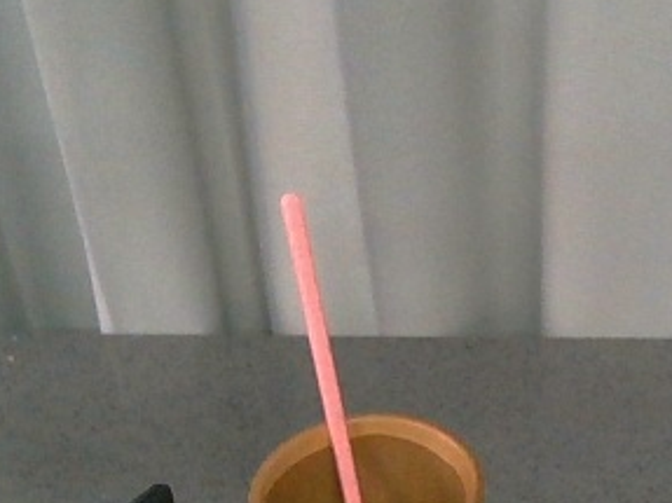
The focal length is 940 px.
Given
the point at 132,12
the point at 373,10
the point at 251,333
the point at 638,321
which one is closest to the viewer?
the point at 373,10

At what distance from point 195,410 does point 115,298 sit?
12.1 centimetres

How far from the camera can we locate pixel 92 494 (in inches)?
20.70

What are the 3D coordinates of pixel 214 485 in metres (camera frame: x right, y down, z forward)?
(-0.066, 0.130, 0.522)

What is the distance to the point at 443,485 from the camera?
34.0cm

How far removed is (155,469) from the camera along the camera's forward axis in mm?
540

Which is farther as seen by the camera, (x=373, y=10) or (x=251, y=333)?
(x=251, y=333)

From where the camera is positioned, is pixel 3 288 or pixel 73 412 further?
pixel 3 288

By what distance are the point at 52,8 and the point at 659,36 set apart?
0.347 m

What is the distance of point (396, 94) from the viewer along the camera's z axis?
22.19 inches

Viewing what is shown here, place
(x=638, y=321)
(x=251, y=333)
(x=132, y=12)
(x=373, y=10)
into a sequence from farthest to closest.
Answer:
(x=251, y=333) > (x=638, y=321) > (x=132, y=12) > (x=373, y=10)

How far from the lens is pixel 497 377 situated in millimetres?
586

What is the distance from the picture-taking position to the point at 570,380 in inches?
22.67

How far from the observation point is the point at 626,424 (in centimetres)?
53.2

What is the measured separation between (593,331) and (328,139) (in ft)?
0.734

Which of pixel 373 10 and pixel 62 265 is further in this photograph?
pixel 62 265

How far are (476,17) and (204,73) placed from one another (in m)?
0.180

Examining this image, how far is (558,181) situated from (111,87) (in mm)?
279

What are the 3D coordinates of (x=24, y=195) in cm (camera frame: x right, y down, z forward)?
(-22.1, -3.9, 70.8)

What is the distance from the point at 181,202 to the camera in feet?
2.090

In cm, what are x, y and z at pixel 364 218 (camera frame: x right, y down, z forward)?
(1.9, -2.0, 59.8)

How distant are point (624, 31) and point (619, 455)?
24.3cm

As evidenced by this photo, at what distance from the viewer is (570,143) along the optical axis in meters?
0.566
